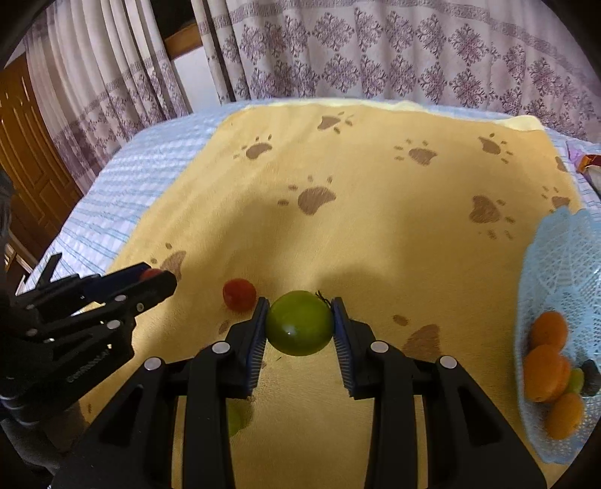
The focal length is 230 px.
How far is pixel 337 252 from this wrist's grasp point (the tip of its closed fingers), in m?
0.08

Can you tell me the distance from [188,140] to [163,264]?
343mm

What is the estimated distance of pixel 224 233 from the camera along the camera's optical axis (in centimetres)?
23.7

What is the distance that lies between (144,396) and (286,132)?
1.236 ft

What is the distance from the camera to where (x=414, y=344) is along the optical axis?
0.14m

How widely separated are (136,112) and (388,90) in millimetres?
1118

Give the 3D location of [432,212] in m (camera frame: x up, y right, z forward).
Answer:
(0.034, 0.133, 0.200)

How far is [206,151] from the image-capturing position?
14.79 inches

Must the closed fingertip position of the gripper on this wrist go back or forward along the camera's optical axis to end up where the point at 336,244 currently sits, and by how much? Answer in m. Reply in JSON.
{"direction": "forward", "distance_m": 0.074}

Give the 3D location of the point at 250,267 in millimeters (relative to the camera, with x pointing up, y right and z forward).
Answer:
(-19, -43, 206)

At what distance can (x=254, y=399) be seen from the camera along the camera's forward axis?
13.9cm

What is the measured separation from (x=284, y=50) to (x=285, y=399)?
34.30 inches

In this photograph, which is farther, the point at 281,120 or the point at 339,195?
the point at 281,120

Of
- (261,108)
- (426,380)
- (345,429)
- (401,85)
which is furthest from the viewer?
(401,85)

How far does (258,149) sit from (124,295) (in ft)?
0.97

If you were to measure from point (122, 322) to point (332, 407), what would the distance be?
0.14 metres

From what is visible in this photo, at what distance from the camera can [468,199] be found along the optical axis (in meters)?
0.20

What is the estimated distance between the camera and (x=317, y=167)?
0.28m

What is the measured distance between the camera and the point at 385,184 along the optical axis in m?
0.24

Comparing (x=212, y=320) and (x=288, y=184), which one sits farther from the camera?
(x=288, y=184)

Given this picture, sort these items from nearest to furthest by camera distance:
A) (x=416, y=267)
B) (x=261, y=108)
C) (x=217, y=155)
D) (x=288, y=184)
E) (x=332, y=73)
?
(x=416, y=267) < (x=288, y=184) < (x=217, y=155) < (x=261, y=108) < (x=332, y=73)

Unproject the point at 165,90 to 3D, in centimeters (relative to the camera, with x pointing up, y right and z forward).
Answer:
(68.6, -58.1, 71.3)

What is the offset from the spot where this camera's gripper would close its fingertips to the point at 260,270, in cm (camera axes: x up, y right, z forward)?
(1.6, -3.5, 7.3)

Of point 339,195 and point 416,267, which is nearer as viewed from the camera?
point 416,267

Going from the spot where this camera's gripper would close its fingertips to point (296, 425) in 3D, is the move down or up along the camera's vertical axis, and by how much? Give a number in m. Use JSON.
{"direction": "down", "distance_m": 0.084}

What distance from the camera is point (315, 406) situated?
0.426ft

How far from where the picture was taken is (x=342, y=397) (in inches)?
5.10
